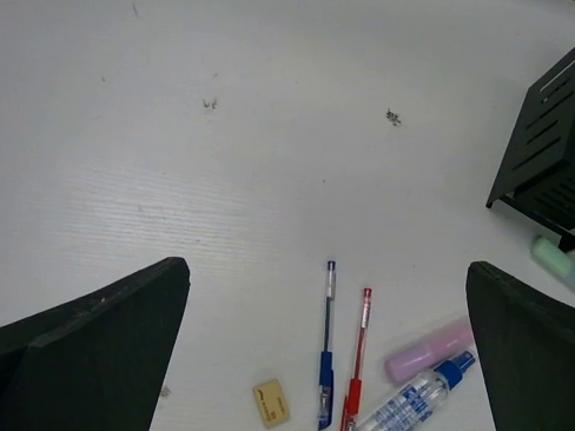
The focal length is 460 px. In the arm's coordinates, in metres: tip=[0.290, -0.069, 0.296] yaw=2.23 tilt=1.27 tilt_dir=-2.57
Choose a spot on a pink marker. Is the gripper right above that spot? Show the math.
Pink marker: pixel (429, 351)
Going straight down, the gripper lands at: (246, 347)
Gap right in the picture ≈ 0.165 m
Gap up in the picture ≈ 0.000 m
Picture right, in the arm's axes = (cos(yaw), sin(yaw)) = (cos(2.23), sin(2.23)) = (-0.612, 0.790)
Picture up, in the arm's axes = (-sin(yaw), cos(yaw)) = (-0.790, -0.612)
Move = gap right × picture right + gap up × picture up = 0.165 × (-0.612, 0.790) + 0.000 × (-0.790, -0.612) = (-0.101, 0.130) m
New position = tip + move = (0.290, -0.069) + (-0.101, 0.130) = (0.189, 0.061) m
Distance to move = √((-0.101)² + 0.130²) = 0.165 m
Lined up (within 0.02 m)? 0.165 ≥ 0.02, so no
